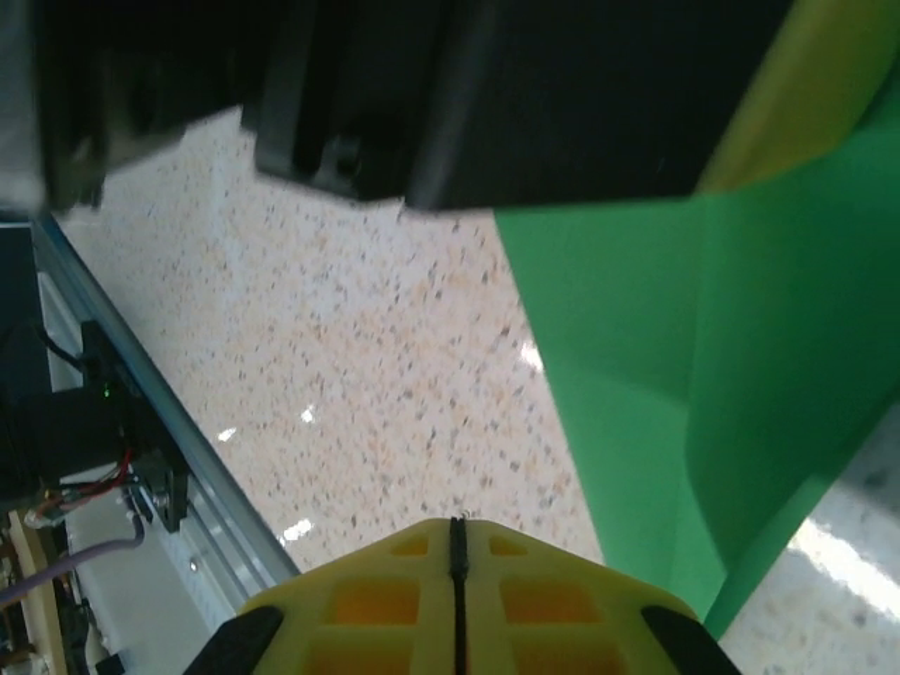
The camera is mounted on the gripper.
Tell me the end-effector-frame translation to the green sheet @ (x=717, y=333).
Right by 5.1 centimetres; up by 2.6 centimetres; forward by 3.0 centimetres.
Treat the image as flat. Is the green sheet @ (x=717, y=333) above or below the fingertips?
Above.
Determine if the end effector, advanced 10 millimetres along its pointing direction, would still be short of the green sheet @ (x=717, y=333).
Yes.
